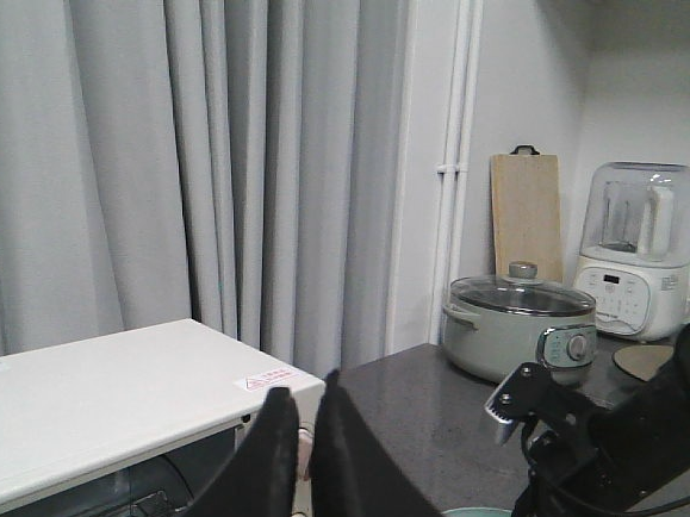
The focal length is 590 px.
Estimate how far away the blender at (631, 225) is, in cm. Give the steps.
Actual size ~ 36.8 cm
Edges: (631, 162), (631, 338)
Size in pixels = 338 - 162 = 176 px
Distance = focal length * actual size / size in pixels = 590 * 36.8 / 176 = 123.4 cm
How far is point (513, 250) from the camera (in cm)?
125.1
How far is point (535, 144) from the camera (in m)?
1.309
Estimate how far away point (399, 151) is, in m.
1.042
